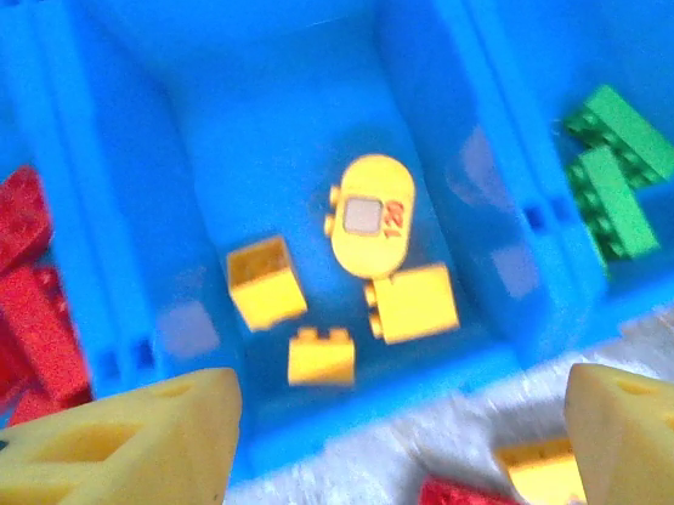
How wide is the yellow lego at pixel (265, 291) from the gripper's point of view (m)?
0.033 m.

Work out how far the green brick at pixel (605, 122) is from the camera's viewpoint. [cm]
26.9 cm.

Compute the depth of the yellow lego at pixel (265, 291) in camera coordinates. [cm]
23.9 cm.

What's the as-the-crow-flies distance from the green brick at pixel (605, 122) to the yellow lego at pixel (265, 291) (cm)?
20.8 cm.

